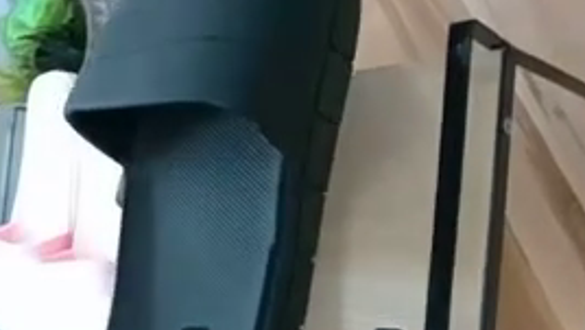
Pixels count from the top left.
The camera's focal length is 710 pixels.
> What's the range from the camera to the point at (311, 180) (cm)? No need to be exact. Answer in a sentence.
In camera coordinates, the point at (311, 180) has a depth of 23 cm.
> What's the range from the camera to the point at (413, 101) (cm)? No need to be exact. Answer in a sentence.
In camera coordinates, the point at (413, 101) has a depth of 35 cm.
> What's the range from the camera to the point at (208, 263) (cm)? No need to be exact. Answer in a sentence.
In camera coordinates, the point at (208, 263) has a depth of 24 cm.
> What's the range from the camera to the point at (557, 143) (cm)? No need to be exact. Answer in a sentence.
In camera coordinates, the point at (557, 143) has a depth of 45 cm.
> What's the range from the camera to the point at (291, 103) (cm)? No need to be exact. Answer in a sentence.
In camera coordinates, the point at (291, 103) has a depth of 23 cm.
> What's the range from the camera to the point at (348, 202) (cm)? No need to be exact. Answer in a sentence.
In camera coordinates, the point at (348, 202) has a depth of 36 cm.
